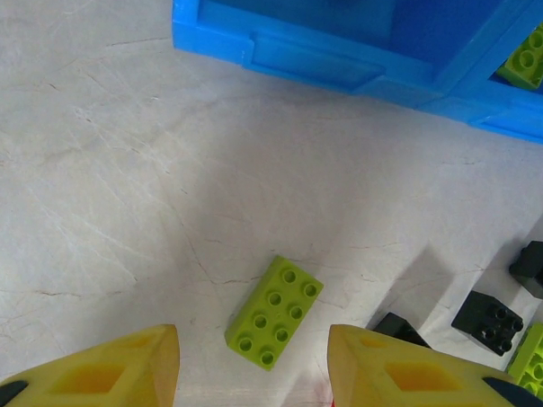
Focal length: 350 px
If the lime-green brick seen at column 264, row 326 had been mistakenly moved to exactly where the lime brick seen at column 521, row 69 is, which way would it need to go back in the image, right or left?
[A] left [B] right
A
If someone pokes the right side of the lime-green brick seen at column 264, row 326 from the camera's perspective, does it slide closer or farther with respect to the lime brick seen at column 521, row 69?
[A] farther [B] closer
A
